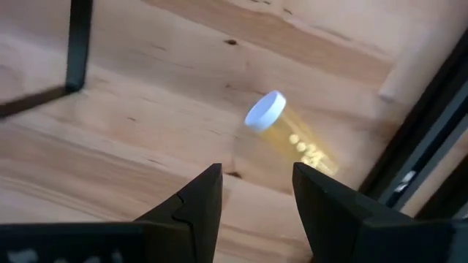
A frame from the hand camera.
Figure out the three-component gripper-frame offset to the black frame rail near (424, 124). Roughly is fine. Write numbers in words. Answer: right ten centimetres / up one centimetre / forward four centimetres
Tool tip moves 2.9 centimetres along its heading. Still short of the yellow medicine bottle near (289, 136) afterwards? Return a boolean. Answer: true
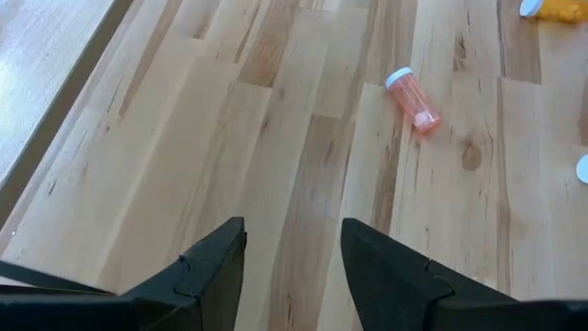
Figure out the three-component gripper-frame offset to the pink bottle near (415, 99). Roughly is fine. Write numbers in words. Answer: right thirteen centimetres / up two centimetres / forward twenty-one centimetres
